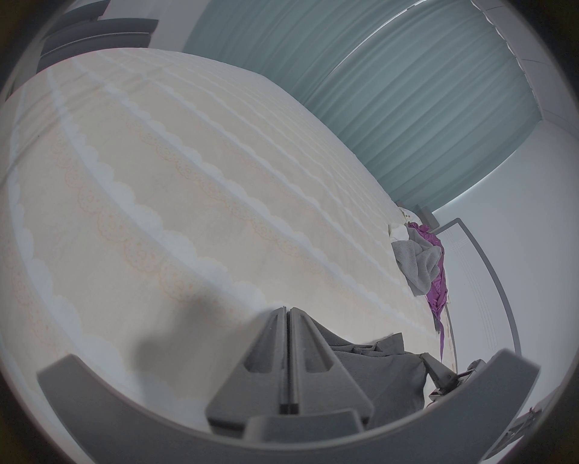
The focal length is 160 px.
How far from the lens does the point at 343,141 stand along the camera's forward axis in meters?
1.257

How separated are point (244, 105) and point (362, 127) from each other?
4.235ft

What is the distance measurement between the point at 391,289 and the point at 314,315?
0.219 metres

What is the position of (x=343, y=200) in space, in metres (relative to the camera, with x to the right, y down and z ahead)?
(0.112, -0.064, 0.307)

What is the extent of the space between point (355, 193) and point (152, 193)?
43.3 cm

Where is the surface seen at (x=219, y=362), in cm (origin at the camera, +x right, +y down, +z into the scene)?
(-3.9, 7.4, 6.8)

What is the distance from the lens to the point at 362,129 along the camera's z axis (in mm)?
1136

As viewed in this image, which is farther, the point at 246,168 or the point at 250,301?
the point at 246,168

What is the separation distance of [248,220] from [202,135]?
0.395 ft

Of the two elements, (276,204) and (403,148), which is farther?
(403,148)

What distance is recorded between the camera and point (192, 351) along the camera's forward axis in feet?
0.208

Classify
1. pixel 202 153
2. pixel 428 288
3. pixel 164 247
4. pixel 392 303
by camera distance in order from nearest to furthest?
pixel 164 247 < pixel 202 153 < pixel 392 303 < pixel 428 288

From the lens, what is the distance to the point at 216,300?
87 mm

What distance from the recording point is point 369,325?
0.164m

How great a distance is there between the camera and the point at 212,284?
3.55 inches

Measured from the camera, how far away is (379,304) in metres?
0.201

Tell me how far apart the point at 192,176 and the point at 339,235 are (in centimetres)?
19.4

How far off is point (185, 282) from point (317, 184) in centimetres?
24.2

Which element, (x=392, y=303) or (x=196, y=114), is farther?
(x=392, y=303)

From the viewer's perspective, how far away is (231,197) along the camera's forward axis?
0.439ft

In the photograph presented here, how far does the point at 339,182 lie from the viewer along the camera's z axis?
0.354 m

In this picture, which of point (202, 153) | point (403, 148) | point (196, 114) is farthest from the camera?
point (403, 148)

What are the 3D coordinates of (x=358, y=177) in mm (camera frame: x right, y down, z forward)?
(279, -221, 584)
